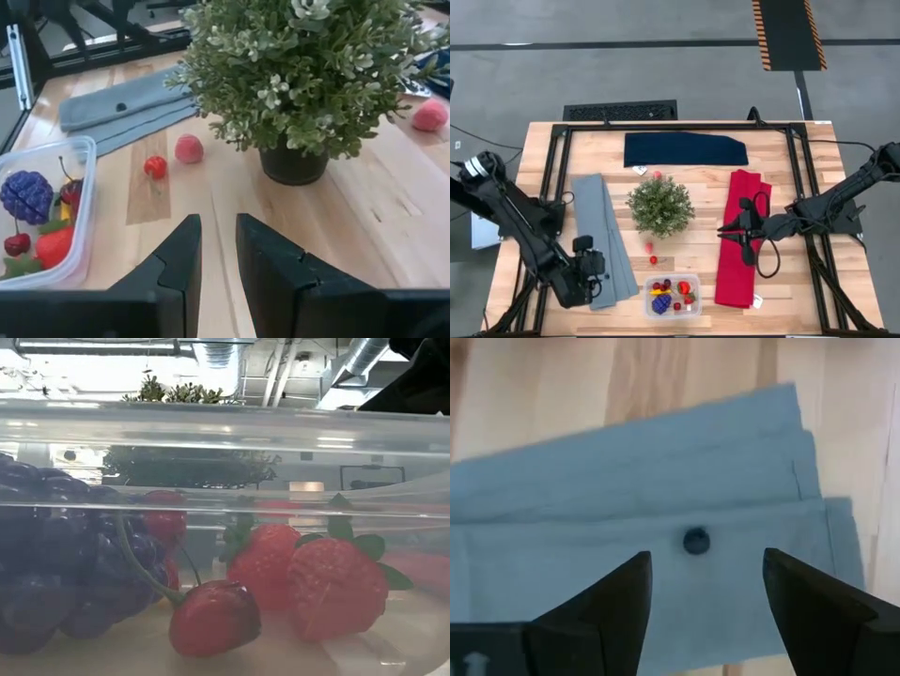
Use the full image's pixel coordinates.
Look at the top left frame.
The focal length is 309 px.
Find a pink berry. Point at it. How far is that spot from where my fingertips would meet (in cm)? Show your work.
Where the fingertips would meet: pixel (218, 225), depth ≈ 10.9 cm
Pink berry: pixel (428, 115), depth ≈ 32.0 cm
Forward = object depth - fingertip depth = 32.0 - 10.9 = 21.1 cm
Right of the fingertips ≈ 24.2 cm
Down from the fingertips ≈ -7.9 cm
Straight-line distance = √(forward² + right² + down²) = √(21.1² + 24.2² + (-7.9)²) = 33.1 cm
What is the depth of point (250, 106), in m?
0.210
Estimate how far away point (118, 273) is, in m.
0.269
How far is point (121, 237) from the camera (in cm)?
29.8
